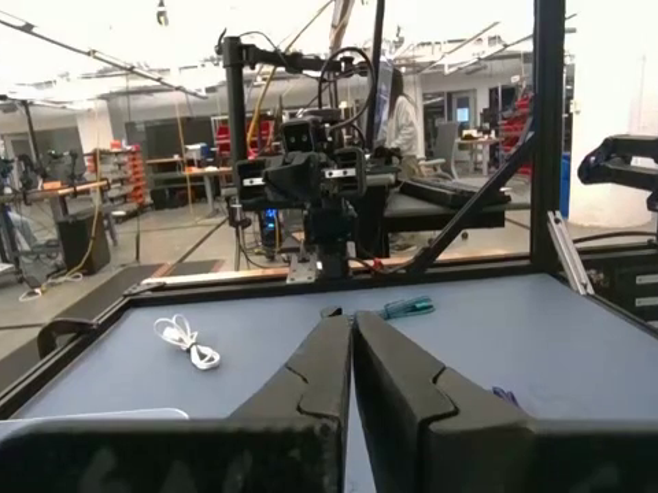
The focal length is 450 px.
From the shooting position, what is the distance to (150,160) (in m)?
4.820

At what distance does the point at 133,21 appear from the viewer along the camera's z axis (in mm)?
4377

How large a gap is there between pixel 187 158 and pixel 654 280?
4.658 m

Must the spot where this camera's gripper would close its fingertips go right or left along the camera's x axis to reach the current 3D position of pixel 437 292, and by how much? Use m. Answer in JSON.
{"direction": "right", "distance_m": 0.160}

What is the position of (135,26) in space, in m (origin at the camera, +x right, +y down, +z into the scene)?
(-1.961, -2.222, 4.395)

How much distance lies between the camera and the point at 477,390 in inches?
2.62

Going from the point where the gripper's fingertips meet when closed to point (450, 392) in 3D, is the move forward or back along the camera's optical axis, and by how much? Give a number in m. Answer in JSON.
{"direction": "back", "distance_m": 0.043}

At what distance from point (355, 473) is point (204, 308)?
0.426 m

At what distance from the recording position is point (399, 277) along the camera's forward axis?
29.08 inches

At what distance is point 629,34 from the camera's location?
344.5 cm

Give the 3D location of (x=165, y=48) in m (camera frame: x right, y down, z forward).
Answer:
(-1.691, -2.041, 4.504)

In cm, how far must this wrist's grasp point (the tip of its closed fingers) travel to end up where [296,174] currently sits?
47.9

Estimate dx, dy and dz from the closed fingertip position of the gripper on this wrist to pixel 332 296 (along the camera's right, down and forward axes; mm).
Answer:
(-1, 60, 604)

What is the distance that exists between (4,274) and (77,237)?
658 millimetres

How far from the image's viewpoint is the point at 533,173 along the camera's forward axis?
75.9 cm

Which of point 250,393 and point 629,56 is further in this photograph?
point 629,56

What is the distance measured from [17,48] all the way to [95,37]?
0.844 m

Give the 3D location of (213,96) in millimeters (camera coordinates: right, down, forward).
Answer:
(-1268, -1636, 4802)

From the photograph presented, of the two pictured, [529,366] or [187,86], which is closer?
[529,366]

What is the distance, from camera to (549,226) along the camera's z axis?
0.745m

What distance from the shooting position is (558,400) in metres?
0.412

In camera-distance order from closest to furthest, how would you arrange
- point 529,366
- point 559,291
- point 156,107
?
point 529,366 → point 559,291 → point 156,107

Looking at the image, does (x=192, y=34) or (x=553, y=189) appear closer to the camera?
(x=553, y=189)

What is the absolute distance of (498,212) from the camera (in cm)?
79.0

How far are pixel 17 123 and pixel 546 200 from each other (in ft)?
18.290

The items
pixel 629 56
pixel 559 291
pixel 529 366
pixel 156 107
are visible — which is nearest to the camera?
pixel 529 366

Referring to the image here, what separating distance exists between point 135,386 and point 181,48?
187.89 inches
